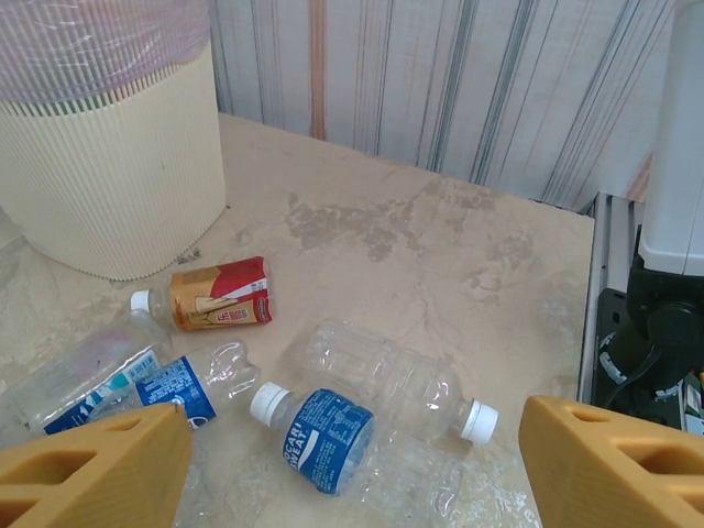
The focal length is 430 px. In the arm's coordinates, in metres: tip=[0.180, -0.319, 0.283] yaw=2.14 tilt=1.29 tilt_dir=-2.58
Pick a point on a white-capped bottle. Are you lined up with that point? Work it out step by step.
White-capped bottle: at (409, 389)
Going straight down, the gripper lands: below the image
Error right in the image ~ 0.055 m
Error up in the image ~ 0.136 m
Image right, in the arm's axes = (cos(yaw), sin(yaw)) = (cos(2.14), sin(2.14)) = (-0.539, 0.842)
Image up, in the arm's axes = (-sin(yaw), cos(yaw)) = (-0.842, -0.539)
Move = error right * image right + error up * image up = 0.055 * (-0.539, 0.842) + 0.136 * (-0.842, -0.539) = (-0.144, -0.027) m
Goal = tip + move = (0.180, -0.319) + (-0.144, -0.027) = (0.036, -0.346) m
Length of the move = sqrt((-0.144)**2 + (-0.027)**2) = 0.147 m
Lined up (within 0.02 m)? 0.147 >= 0.02, so no
